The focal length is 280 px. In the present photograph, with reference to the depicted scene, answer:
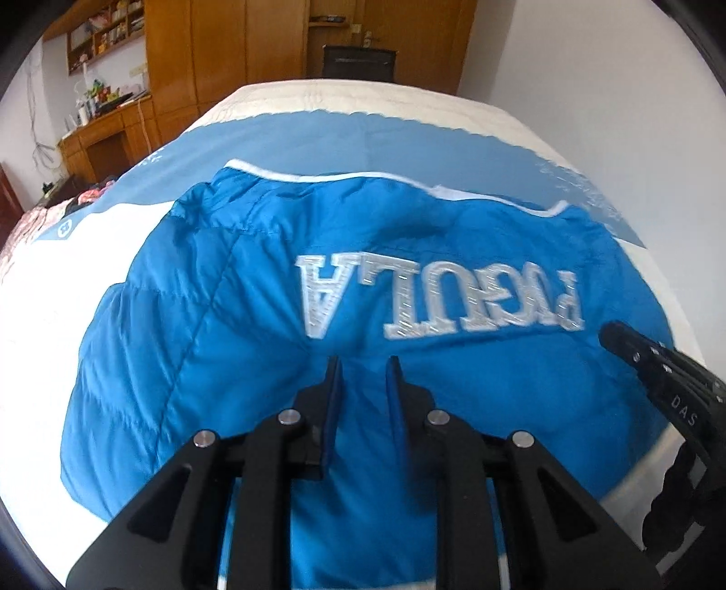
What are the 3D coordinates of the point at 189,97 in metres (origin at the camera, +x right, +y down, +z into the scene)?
(-1.182, -1.360, 1.207)

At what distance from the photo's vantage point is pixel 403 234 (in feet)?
0.633

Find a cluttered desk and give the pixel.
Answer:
(105, 136)

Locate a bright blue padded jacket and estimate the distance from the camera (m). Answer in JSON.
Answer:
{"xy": [254, 327], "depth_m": 0.149}

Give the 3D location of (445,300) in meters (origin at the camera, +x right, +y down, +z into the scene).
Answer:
(0.050, 0.000, 0.167)

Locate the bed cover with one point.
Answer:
(68, 282)

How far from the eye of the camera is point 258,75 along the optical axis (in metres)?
1.238

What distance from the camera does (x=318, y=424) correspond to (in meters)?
0.079

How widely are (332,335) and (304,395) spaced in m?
0.063

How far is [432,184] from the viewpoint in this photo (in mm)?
328

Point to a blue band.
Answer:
(318, 141)

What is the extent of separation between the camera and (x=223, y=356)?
0.135 metres

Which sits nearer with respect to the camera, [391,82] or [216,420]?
[216,420]

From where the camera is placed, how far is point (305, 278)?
171 millimetres

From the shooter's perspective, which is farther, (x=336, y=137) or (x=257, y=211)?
(x=336, y=137)

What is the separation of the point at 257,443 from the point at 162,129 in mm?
2281

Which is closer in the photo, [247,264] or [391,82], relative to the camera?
[247,264]

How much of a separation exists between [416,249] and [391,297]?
4.4cm

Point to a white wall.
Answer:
(613, 55)

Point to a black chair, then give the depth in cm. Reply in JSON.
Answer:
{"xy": [359, 61], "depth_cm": 119.6}

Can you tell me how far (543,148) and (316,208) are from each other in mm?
775

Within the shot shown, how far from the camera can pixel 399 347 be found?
15.1 centimetres

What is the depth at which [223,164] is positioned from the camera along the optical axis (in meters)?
0.320
